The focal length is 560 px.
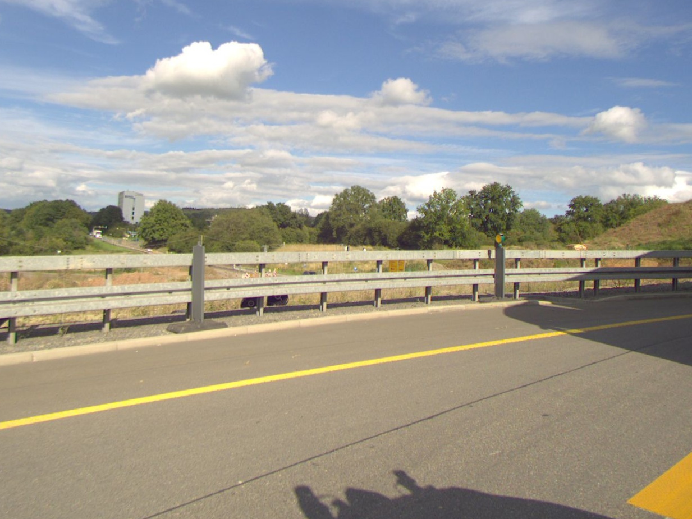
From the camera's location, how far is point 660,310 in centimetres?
1152

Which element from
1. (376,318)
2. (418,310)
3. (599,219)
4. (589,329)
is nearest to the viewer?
(589,329)

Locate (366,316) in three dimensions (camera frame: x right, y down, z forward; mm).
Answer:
(342, 950, 9947)

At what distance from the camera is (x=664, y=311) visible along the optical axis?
37.2 feet

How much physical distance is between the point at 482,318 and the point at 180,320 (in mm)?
5174

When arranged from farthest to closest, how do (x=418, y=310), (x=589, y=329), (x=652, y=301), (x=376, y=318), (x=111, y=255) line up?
(x=652, y=301), (x=418, y=310), (x=376, y=318), (x=589, y=329), (x=111, y=255)

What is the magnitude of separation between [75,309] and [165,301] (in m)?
1.26

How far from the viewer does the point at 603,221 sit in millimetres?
17851

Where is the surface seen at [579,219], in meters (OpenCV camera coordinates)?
(6.90, -1.19, 17.04)

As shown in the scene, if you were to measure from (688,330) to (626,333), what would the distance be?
1183 mm

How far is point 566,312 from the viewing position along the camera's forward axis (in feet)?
36.8

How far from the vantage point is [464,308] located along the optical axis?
11.4m

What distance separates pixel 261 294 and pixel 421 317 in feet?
9.49

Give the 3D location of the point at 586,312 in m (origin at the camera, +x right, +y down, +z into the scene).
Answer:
(4.57, 0.96, 11.06)

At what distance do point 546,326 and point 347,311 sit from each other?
3358 mm

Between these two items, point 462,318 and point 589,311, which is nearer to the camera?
point 462,318

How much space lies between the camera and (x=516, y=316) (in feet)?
34.3

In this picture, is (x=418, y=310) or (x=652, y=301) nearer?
(x=418, y=310)

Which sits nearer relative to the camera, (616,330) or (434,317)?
(616,330)

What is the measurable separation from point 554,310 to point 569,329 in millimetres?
2411

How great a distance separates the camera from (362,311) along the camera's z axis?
10050 mm

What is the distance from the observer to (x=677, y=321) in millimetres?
9978

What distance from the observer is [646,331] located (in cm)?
899
